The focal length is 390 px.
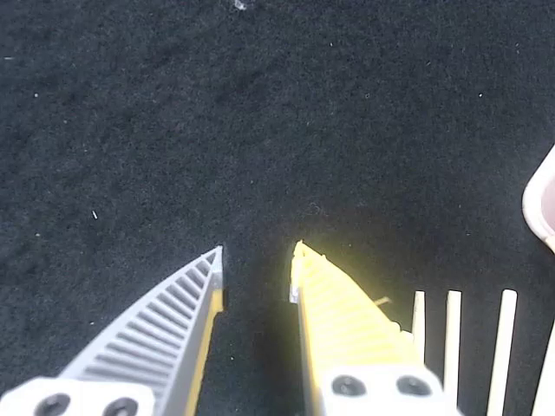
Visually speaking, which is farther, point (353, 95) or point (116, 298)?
point (353, 95)

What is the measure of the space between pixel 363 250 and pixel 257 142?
69 mm

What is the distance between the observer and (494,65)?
0.669 ft

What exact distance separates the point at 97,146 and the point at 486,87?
19.0 centimetres

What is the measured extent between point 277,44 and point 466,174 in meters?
0.110

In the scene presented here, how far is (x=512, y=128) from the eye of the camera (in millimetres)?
200

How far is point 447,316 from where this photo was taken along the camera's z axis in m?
0.179

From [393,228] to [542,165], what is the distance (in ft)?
0.283

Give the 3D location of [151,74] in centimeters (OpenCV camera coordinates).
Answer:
(-5.1, -5.7, 17.5)

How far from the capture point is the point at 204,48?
181 mm

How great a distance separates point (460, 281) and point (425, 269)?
1.8 cm

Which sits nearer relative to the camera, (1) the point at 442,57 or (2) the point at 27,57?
(2) the point at 27,57

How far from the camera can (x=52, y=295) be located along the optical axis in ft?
0.512

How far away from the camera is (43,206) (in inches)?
6.32

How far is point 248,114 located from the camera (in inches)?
7.07

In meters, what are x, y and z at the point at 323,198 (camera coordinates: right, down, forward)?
(0.025, -0.002, 0.179)

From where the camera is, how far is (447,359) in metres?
0.176

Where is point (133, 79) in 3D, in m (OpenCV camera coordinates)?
(-0.059, -0.054, 0.174)

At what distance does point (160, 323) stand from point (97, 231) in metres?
0.083

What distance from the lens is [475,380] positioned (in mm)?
177
